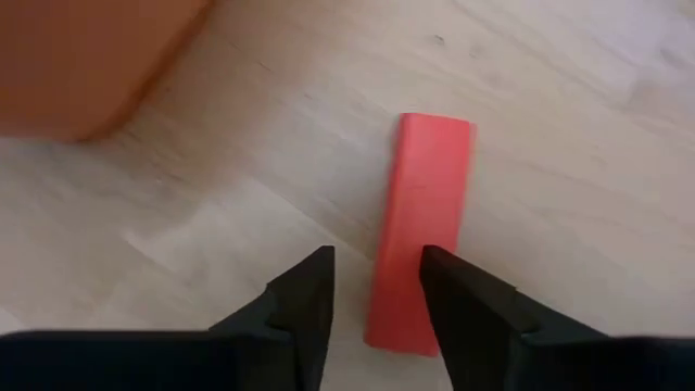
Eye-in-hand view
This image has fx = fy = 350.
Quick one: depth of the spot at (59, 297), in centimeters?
The estimated depth of the spot at (59, 297) from the camera is 13.0 cm.

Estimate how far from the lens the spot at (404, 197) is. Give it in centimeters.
The distance from the camera to the spot at (404, 197) is 11.8 cm.

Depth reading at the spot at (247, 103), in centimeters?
The camera sees the spot at (247, 103) at a depth of 13.1 cm.

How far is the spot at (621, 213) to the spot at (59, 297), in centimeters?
A straight line from the spot at (621, 213) to the spot at (59, 297) would be 20.8 cm long.

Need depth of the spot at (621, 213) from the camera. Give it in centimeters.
In this image, the depth of the spot at (621, 213) is roughly 12.3 cm.

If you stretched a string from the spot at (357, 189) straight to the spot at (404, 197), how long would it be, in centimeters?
The 3D distance between the spot at (357, 189) and the spot at (404, 197) comes to 1.9 cm.

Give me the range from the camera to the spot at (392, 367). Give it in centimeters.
The spot at (392, 367) is at a depth of 12.3 cm.

